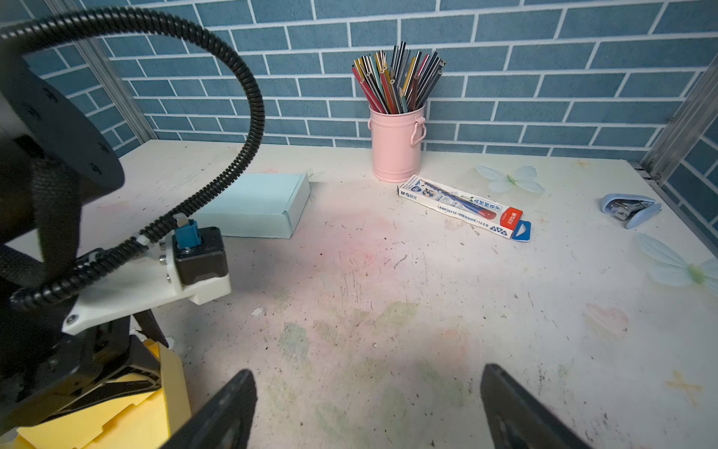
In image terms, the vertical direction the teal box at [260, 204] must move to reach the pink cup is up.
The photo shows the teal box at [260, 204], relative to the pink cup, on the left.
